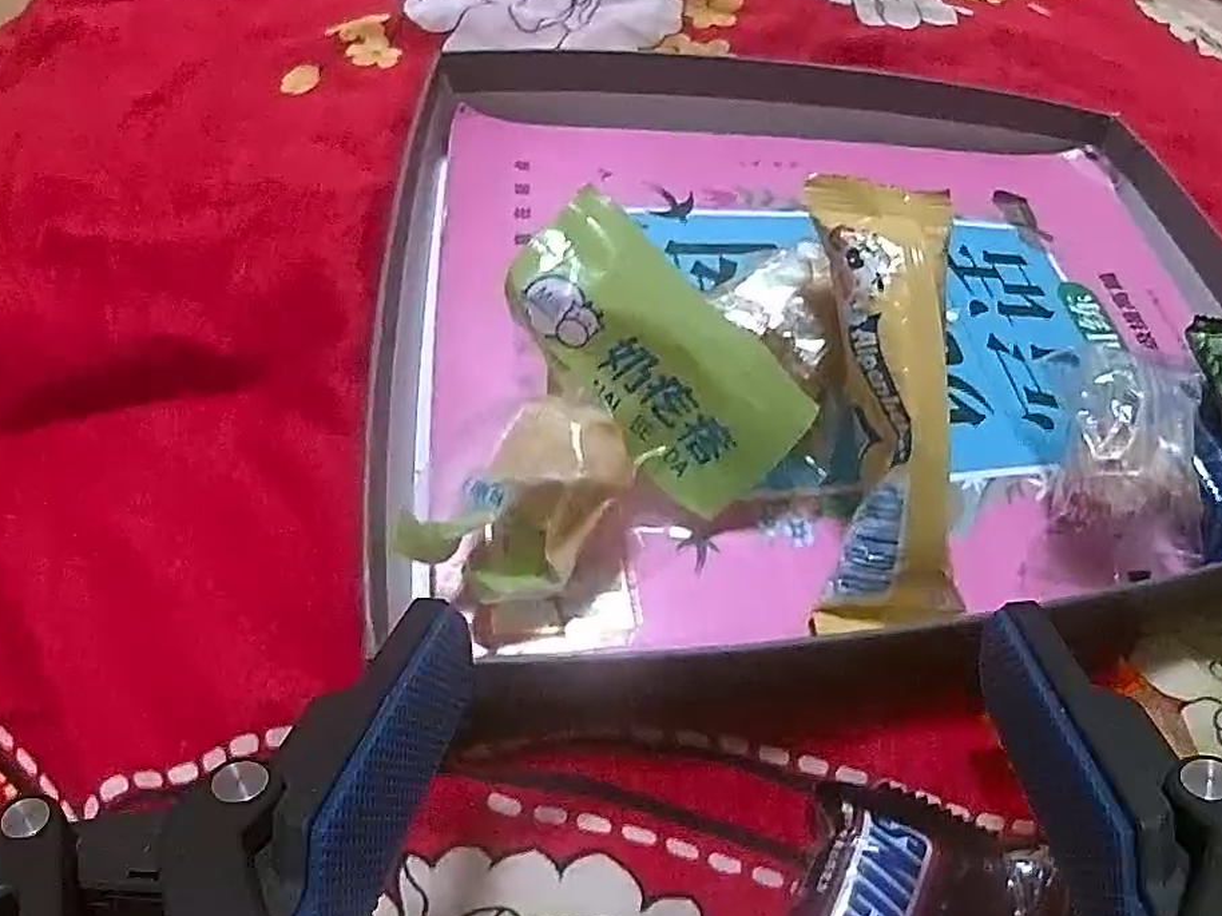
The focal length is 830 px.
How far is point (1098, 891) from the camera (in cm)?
6.8
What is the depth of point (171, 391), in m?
0.196
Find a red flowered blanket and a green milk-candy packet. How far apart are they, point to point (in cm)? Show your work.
Red flowered blanket: pixel (26, 439), depth ~ 17.5 cm
Green milk-candy packet: pixel (694, 391), depth ~ 19.0 cm
Difference across the image ~ 19.8 cm
Depth difference = 19.0 - 17.5 = 1.5 cm
Distance = sqrt(difference across the image**2 + depth difference**2) = sqrt(19.8**2 + 1.5**2) = 19.9 cm
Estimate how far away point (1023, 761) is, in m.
0.095
